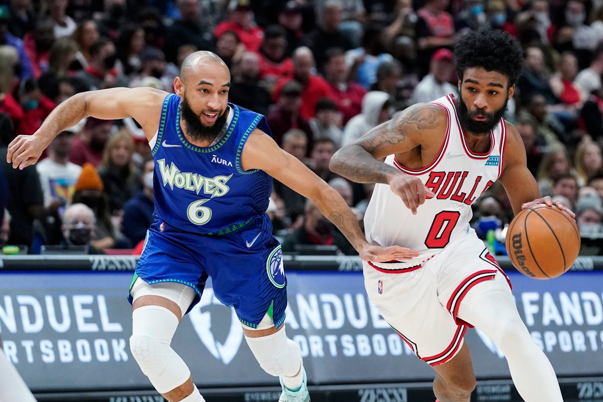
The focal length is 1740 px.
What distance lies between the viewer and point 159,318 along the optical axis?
925 centimetres

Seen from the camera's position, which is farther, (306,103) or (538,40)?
(538,40)

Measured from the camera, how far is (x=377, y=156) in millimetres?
9352

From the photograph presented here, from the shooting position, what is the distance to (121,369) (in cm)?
1227

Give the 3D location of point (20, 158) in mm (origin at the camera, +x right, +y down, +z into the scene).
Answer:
(-1444, -219, 8937)

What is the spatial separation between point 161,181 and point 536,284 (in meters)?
5.03

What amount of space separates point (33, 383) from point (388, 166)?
13.2 feet

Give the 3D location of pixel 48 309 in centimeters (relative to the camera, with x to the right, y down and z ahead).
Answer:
(-179, 76, 1227)

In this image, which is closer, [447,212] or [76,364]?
[447,212]

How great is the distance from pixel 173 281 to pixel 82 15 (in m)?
14.6

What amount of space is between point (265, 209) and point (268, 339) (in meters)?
0.77

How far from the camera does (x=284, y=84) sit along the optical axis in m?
21.0

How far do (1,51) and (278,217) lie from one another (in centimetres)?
424

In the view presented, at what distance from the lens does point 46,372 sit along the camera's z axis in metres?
12.0

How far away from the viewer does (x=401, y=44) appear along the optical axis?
1006 inches

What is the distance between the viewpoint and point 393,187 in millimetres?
8414

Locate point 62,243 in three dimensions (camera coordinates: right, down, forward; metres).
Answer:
(-2.08, 0.37, 15.19)

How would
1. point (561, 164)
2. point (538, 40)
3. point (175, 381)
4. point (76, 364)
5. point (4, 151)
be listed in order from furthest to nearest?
1. point (538, 40)
2. point (561, 164)
3. point (4, 151)
4. point (76, 364)
5. point (175, 381)

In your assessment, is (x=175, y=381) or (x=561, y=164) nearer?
(x=175, y=381)

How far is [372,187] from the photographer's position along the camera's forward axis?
61.9 ft

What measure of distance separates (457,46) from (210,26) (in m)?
16.1

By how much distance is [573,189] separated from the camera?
1937cm

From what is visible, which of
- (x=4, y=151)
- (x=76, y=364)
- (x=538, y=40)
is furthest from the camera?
(x=538, y=40)
